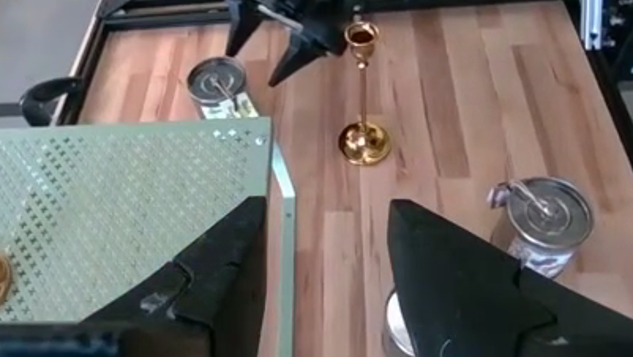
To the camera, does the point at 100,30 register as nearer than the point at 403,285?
No

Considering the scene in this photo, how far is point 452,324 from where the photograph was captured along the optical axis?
7.9 centimetres

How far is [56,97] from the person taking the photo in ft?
2.371

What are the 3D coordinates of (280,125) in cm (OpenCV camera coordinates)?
(-5.1, -7.3, 69.7)

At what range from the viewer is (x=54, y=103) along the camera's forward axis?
737 millimetres

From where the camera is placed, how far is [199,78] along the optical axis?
63.5 centimetres

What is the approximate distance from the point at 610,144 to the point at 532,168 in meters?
0.103

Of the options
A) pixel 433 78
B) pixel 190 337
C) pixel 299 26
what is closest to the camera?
pixel 190 337

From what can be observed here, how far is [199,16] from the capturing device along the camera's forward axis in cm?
81.1

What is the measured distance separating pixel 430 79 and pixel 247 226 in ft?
2.198

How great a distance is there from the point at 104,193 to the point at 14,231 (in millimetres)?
88

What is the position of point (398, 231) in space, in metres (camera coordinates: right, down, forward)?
(0.015, 0.010, 0.100)

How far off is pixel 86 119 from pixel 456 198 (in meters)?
0.529

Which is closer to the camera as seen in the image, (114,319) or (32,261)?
(114,319)

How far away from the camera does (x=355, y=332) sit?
547 millimetres

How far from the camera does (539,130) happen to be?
664mm

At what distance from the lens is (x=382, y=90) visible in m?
0.717

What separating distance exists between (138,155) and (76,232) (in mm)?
93

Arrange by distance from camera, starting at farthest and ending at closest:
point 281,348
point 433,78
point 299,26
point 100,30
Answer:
point 100,30, point 433,78, point 299,26, point 281,348

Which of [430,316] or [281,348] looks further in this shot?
[281,348]

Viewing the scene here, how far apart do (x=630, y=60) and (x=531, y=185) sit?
51.5cm

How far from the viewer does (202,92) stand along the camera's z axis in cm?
62.3

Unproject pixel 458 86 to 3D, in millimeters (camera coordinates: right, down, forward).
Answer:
(195, -128, 712)
